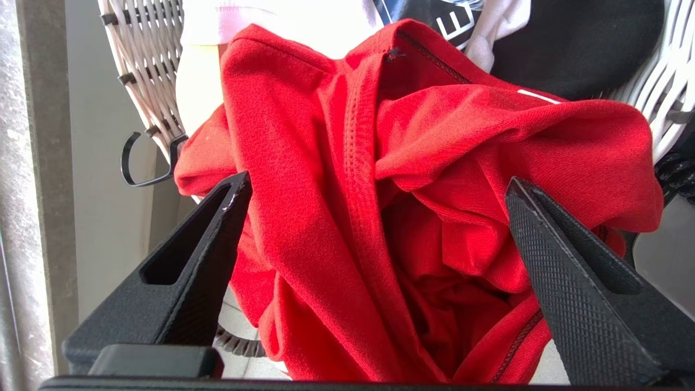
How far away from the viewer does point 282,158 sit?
0.146m

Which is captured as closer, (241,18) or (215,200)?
(215,200)

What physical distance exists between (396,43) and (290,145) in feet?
0.210

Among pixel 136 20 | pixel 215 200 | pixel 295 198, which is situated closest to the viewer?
pixel 215 200

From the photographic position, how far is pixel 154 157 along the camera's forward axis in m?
0.594

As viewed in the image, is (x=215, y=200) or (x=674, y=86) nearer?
(x=215, y=200)

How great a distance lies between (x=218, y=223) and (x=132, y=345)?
39 mm

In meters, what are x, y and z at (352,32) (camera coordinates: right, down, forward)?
(0.003, -0.088, 0.185)

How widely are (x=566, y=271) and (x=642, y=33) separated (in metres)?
0.170

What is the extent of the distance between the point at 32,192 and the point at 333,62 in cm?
44.0

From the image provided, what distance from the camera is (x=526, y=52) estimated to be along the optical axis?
192 millimetres

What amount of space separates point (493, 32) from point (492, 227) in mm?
111

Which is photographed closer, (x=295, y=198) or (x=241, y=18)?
(x=295, y=198)

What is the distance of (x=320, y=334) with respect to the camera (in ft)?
0.484

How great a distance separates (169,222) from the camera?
0.727 m

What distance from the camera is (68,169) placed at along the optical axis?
1.431ft

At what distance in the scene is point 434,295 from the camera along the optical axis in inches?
6.76

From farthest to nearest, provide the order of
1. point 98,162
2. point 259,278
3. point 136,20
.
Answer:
1. point 98,162
2. point 136,20
3. point 259,278

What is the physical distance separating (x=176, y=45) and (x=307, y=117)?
17.1cm

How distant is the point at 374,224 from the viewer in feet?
0.466

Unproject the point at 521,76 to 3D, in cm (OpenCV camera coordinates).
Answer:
(9.8, -6.9, 19.7)

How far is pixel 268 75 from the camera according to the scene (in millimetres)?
166

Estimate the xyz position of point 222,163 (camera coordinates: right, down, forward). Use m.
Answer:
(-0.064, -0.019, 0.183)
